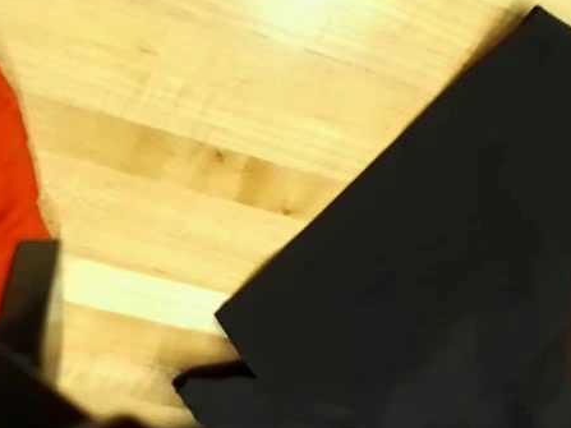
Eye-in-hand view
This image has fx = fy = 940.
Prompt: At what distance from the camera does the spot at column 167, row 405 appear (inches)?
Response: 20.5 in from the camera.

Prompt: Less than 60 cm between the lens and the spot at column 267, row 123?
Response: yep

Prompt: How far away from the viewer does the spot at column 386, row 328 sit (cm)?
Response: The camera is 50.5 cm from the spot at column 386, row 328.

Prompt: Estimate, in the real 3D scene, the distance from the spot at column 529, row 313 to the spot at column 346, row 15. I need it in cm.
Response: Best guess: 19.6 cm.

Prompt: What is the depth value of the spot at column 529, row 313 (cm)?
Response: It's 51.9 cm away.

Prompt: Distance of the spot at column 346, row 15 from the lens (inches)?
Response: Roughly 16.8 in.

